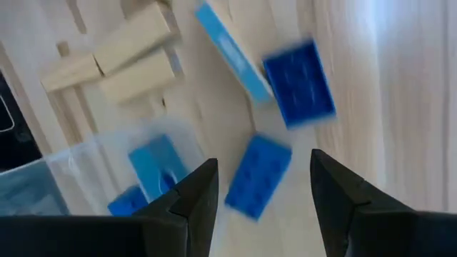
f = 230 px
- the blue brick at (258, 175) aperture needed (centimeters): 3.3
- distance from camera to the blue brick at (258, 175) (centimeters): 17.8
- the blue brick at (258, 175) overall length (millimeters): 65
